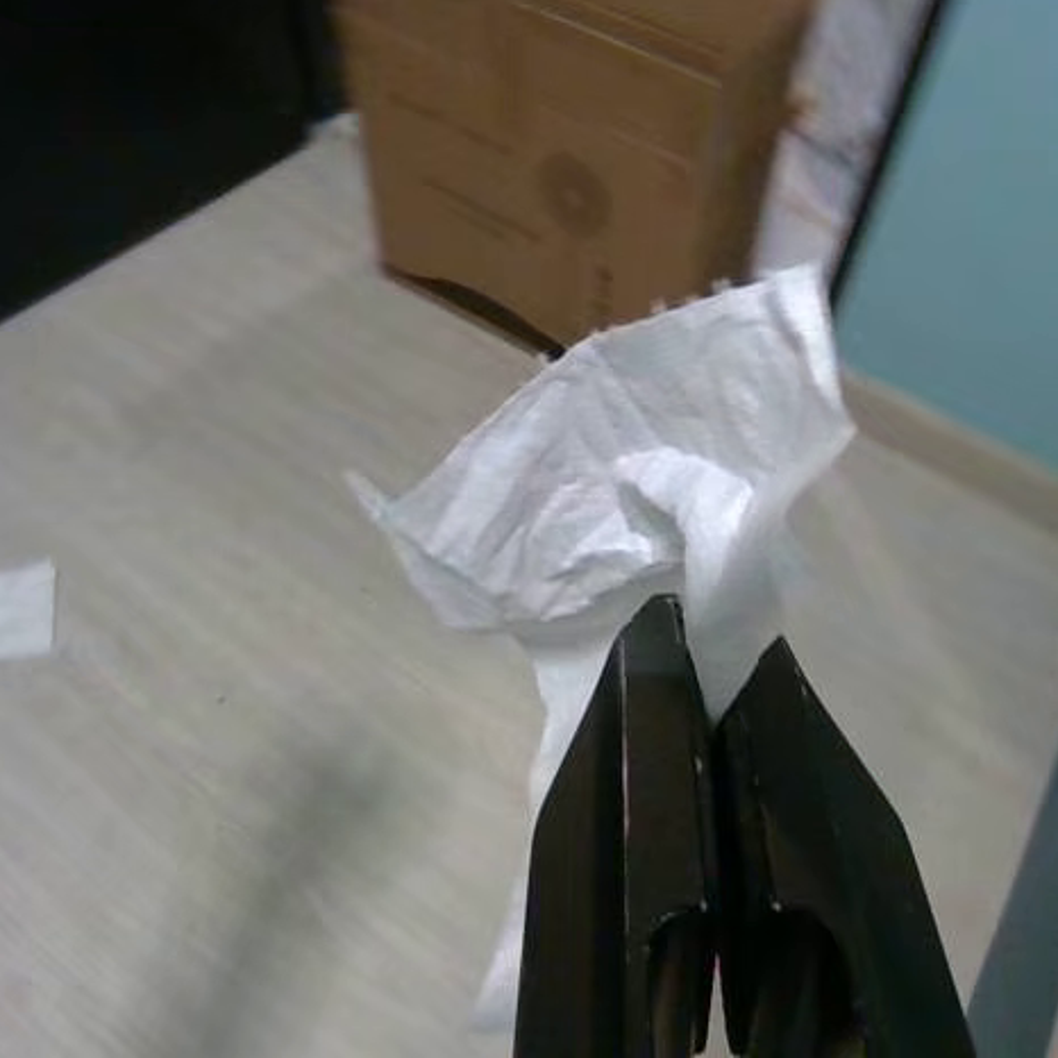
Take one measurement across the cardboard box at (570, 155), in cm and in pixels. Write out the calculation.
Actual size ≈ 42.3 cm
Opposite edges: (368, 155), (770, 155)
Size in the image = 770 - 368 = 402 px
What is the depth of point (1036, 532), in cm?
98.7
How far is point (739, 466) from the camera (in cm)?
10.2
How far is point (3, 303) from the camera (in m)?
1.028
